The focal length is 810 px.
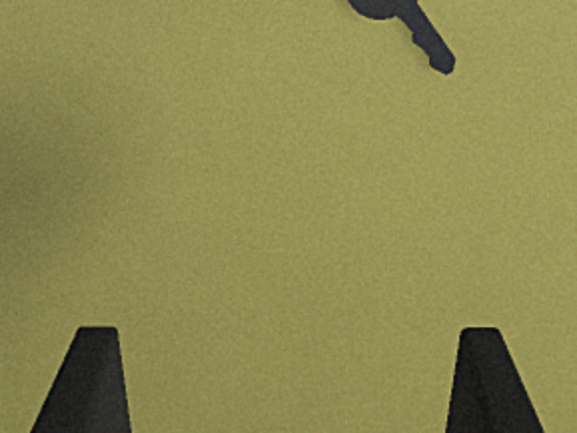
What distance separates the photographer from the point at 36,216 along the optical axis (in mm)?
272

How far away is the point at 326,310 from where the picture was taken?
11.78 inches

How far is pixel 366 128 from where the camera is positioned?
25.4 cm

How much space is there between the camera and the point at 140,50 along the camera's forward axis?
23.7 cm

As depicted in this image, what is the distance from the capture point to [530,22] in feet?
0.768

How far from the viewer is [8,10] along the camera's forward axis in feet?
0.751

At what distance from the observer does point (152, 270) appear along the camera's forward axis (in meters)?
0.286

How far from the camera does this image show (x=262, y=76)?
0.796ft

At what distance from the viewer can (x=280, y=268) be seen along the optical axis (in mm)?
287
